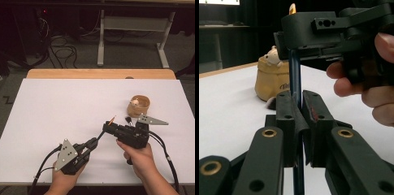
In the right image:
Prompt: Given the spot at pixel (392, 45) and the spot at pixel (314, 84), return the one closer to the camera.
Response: the spot at pixel (392, 45)

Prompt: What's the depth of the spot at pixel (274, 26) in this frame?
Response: ~1475 millimeters

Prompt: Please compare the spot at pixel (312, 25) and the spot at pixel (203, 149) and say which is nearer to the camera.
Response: the spot at pixel (312, 25)

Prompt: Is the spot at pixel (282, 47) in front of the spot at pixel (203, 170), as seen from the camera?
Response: no

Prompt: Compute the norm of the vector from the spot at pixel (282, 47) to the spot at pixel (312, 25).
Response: ~26 millimeters

